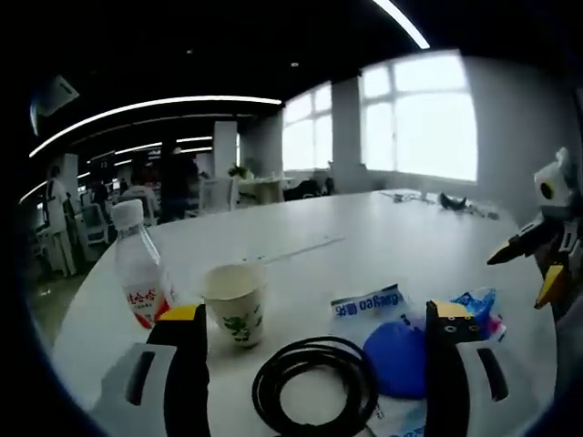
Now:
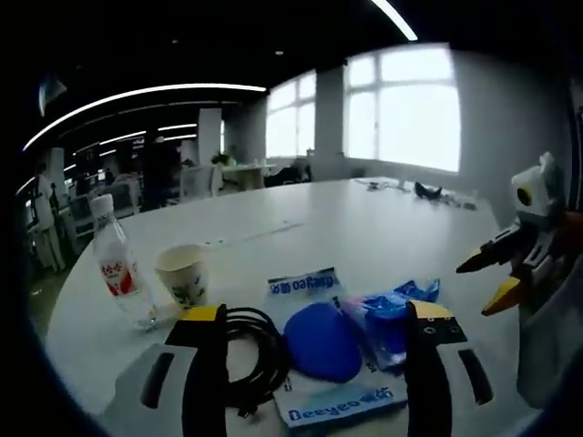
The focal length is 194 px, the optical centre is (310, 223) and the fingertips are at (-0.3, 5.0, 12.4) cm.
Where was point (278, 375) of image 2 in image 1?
[368, 404]
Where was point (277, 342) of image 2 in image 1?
[360, 369]
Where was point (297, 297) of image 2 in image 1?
[365, 317]
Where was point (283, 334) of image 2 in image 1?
[363, 359]
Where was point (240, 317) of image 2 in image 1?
[309, 346]
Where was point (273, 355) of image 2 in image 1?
[360, 384]
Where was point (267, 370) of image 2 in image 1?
[352, 401]
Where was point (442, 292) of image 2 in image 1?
[496, 302]
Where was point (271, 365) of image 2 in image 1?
[358, 395]
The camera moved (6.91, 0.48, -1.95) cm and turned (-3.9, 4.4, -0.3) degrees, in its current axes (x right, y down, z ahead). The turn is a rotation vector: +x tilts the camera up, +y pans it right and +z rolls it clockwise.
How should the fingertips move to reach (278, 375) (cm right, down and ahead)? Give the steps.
Same point in image 1: (368, 404)
Lens distortion: too large to triangulate
Estimated depth ≈ 13.4 cm
Right of the camera ≈ -3.0 cm
Down from the camera ≈ 13.9 cm
Offset = (right, down, depth) - fingertips = (-3.0, 13.9, 13.4) - (-0.3, 5.0, 12.4) = (-2.7, 8.9, 1.0) cm
Between the fingers? no
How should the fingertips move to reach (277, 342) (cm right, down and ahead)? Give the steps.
Same point in image 1: (360, 369)
Lens distortion: too large to triangulate
Estimated depth ≈ 16.9 cm
Right of the camera ≈ -3.4 cm
Down from the camera ≈ 12.2 cm
Offset = (right, down, depth) - fingertips = (-3.4, 12.2, 16.9) - (-0.3, 5.0, 12.4) = (-3.1, 7.2, 4.5) cm
Between the fingers? no
